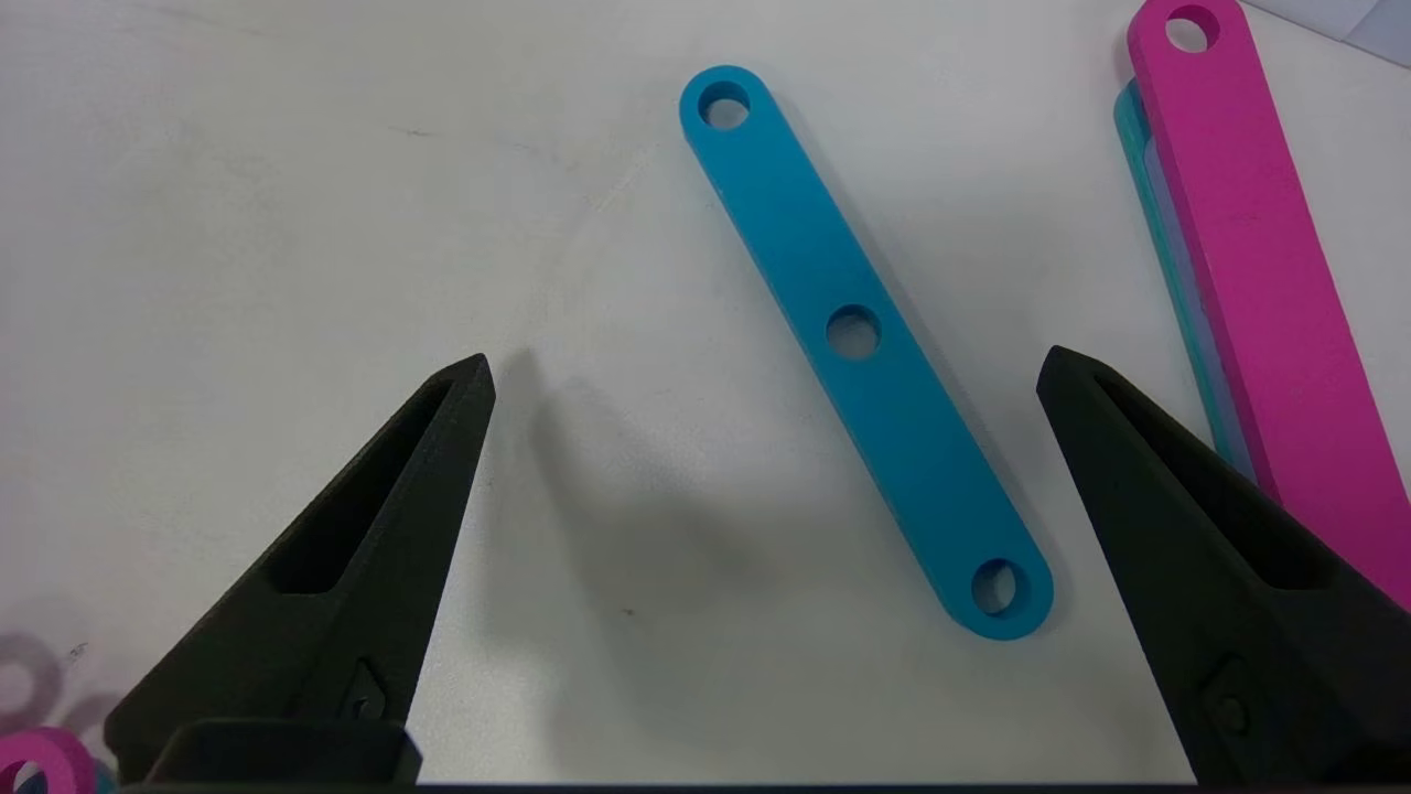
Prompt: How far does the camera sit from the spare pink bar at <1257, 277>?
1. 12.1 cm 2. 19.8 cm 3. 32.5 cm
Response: 1.

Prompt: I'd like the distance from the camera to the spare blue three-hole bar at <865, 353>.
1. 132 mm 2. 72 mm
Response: 1.

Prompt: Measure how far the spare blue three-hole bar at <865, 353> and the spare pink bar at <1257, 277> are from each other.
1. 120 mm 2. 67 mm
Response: 2.

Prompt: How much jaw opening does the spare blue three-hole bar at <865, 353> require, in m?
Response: 0.018 m

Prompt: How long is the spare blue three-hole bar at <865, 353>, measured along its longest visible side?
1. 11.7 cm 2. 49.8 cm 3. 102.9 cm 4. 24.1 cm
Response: 1.

